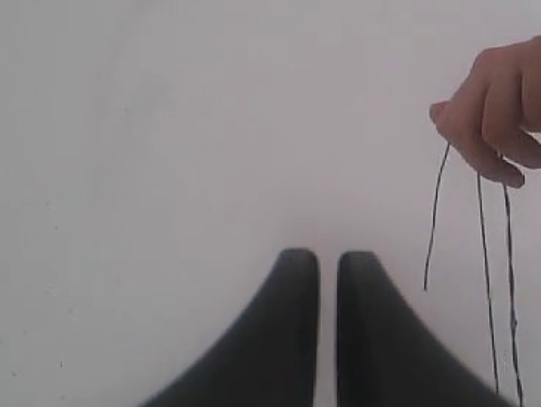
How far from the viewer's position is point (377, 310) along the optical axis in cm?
9.6

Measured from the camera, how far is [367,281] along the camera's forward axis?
0.103 metres

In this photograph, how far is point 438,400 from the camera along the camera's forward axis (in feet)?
0.241

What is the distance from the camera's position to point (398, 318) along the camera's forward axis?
9.5 centimetres
